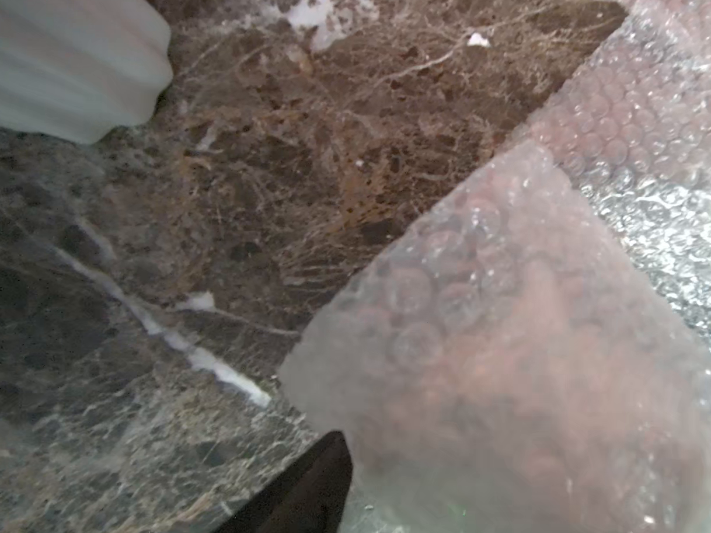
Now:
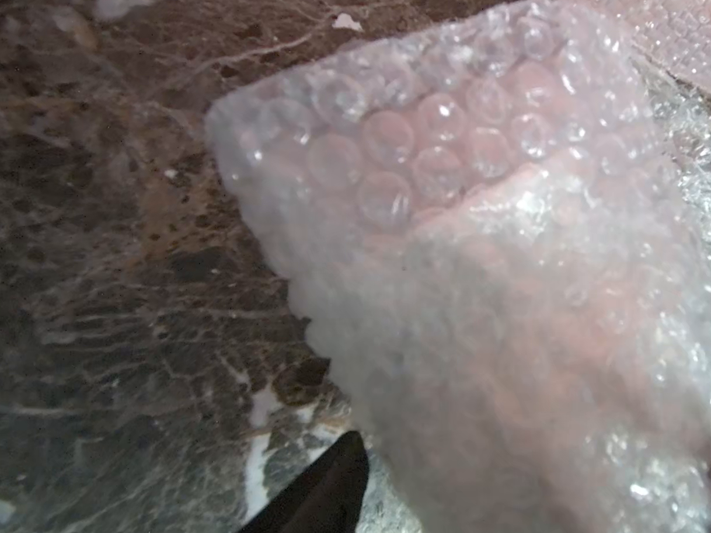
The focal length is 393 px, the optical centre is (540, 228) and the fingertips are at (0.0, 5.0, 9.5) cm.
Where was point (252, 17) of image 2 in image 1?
[411, 41]
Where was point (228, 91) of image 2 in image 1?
[396, 100]
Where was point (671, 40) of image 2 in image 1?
out of view
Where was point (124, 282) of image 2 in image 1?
[331, 243]
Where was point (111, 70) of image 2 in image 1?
[321, 88]
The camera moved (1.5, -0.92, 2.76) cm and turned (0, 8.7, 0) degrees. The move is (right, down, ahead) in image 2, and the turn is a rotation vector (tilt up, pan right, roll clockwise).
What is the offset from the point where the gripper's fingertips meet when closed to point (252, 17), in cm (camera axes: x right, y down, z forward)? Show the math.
Same point in image 1: (411, 41)
Lens distortion: small
Without the rotation = (411, 41) rotated by (0, -8.7, 0) degrees = (341, 29)
Parallax in x = 341 - 252 = 89 px
Pixels from centre = 341 - 540 = -199 px
Depth = (focal length * move right - pixels from centre * move ahead) / parallax = (393 * 1.5 - (-199) * 2.76) / 89 = (589.5 - (-549.24)) / 89 = 1138.74 / 89 = 12.8 cm
Right of the camera ~ -9.4 cm
Down from the camera ~ -6.5 cm
Offset = (right, down, depth) - fingertips = (-9.4, -6.5, 12.8) - (0.0, 5.0, 9.5) = (-9.4, -11.5, 3.3) cm
If I closed now, would that point be between the fingertips? no
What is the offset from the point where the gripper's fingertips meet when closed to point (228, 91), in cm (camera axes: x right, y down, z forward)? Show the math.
Same point in image 1: (396, 100)
Lens distortion: small
Without the rotation = (396, 100) rotated by (0, -8.7, 0) degrees = (324, 91)
Parallax in x = 324 - 228 = 96 px
Pixels from centre = 324 - 540 = -216 px
Depth = (focal length * move right - pixels from centre * move ahead) / parallax = (393 * 1.5 - (-216) * 2.76) / 96 = (589.5 - (-596.16)) / 96 = 1185.66 / 96 = 12.4 cm
Right of the camera ~ -9.9 cm
Down from the camera ~ -4.0 cm
Offset = (right, down, depth) - fingertips = (-9.9, -4.0, 12.4) - (0.0, 5.0, 9.5) = (-9.9, -9.0, 2.9) cm
If I closed now, would that point be between the fingertips? no
